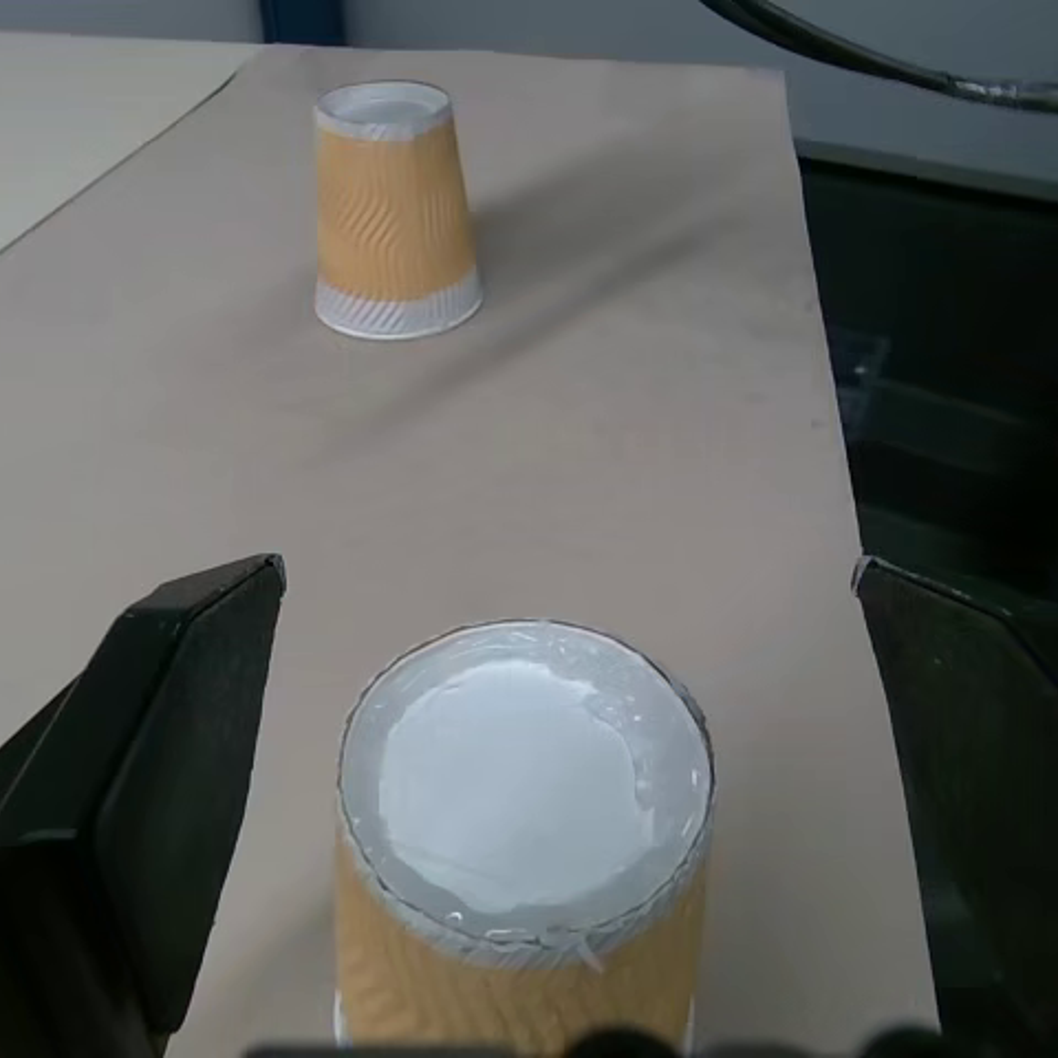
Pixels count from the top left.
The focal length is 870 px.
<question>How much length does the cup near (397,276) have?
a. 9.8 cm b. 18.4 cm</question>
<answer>a. 9.8 cm</answer>
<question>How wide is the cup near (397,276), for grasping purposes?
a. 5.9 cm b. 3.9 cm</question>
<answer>a. 5.9 cm</answer>
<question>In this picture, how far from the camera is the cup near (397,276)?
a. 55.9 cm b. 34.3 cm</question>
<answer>b. 34.3 cm</answer>
